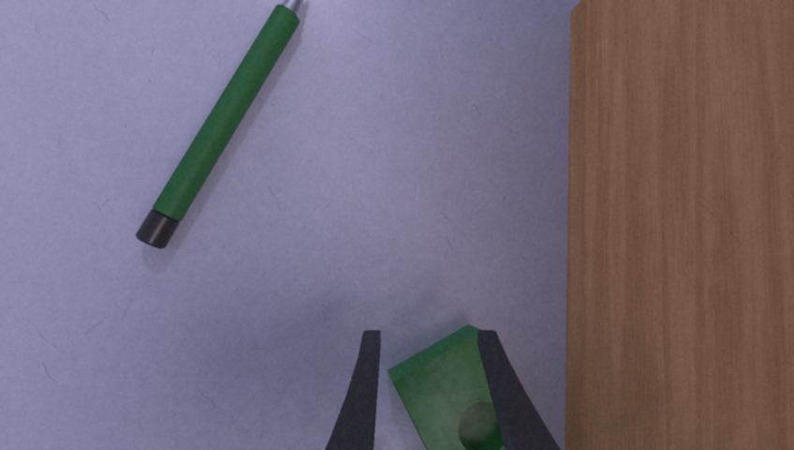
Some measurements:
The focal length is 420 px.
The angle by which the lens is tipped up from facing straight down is 10 deg.
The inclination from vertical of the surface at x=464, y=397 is 90 deg.
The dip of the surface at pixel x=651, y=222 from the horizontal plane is 90 deg.
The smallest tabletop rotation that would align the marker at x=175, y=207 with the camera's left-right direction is 63 deg.
